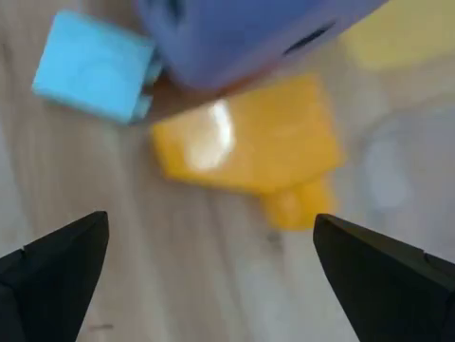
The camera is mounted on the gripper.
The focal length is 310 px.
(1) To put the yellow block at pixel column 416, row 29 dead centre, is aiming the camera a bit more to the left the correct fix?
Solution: No.
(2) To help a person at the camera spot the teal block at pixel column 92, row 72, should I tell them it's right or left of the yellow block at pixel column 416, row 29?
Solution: Left.
